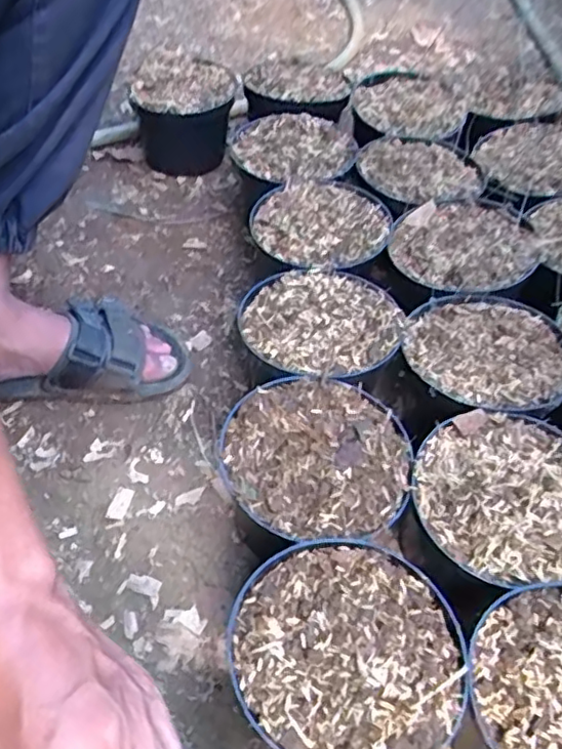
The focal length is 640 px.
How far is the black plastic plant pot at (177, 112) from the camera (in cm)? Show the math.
Edges: (183, 51), (183, 176)
True size ≈ 17.8 cm
Size in the image = 176 − 51 = 125 px
Depth = focal length × true size ÷ size in the image = 640 × 17.8 ÷ 125 = 91.1 cm
